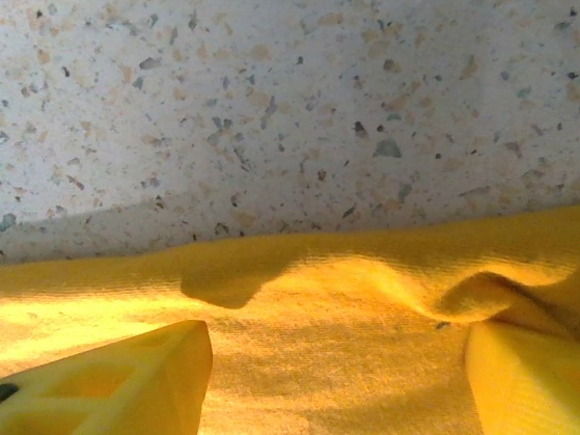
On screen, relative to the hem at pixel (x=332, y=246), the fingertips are lower.
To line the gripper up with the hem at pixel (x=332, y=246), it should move 0 cm left and 2 cm up.
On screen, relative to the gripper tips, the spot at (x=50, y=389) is lower.
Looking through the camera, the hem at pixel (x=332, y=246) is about 9 cm away.
